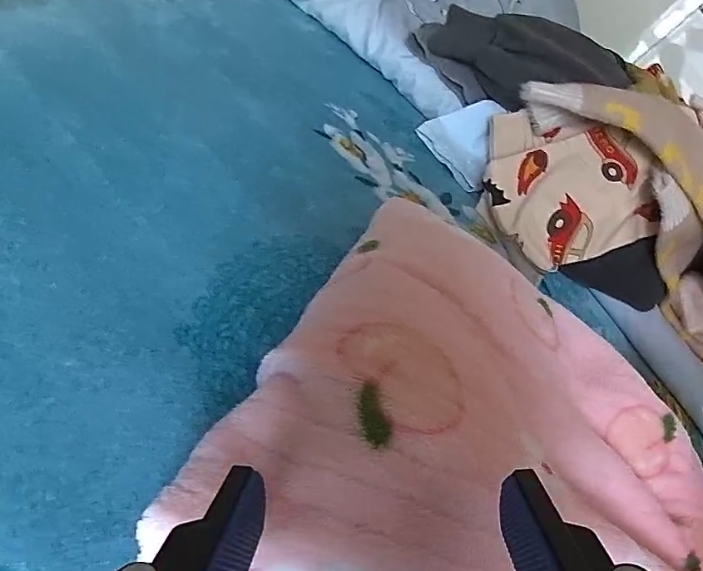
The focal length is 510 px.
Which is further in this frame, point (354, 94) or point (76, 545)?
point (354, 94)

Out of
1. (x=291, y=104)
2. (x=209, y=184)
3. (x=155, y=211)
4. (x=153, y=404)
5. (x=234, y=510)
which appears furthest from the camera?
(x=291, y=104)

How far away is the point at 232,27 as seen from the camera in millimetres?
415

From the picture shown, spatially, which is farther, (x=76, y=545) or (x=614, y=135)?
(x=614, y=135)

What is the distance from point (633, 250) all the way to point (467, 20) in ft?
0.952

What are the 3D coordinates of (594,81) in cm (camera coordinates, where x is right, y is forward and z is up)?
(24.0, 45.1, 21.3)

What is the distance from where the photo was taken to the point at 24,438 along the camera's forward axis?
0.147 m

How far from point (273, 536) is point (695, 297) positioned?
558 mm

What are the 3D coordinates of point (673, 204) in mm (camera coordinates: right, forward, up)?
(300, 413, 84)

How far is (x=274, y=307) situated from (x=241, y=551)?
16.6 centimetres

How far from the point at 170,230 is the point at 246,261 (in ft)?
0.141

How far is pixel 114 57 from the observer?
29.8 cm

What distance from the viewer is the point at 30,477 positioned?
0.461 ft

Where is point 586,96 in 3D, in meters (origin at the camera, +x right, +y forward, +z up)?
(0.207, 0.406, 0.175)

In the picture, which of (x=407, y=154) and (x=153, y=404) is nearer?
(x=153, y=404)

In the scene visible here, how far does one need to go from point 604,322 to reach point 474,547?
1.368ft

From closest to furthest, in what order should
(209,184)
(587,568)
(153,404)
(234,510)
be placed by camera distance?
(587,568), (234,510), (153,404), (209,184)

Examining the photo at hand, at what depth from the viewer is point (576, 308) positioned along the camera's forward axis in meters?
0.460

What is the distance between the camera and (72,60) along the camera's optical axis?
27.4cm

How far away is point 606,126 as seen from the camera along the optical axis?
0.427m

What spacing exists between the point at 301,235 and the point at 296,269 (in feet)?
0.093

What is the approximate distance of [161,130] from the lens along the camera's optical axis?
0.283 meters

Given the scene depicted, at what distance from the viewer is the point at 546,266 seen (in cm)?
40.9
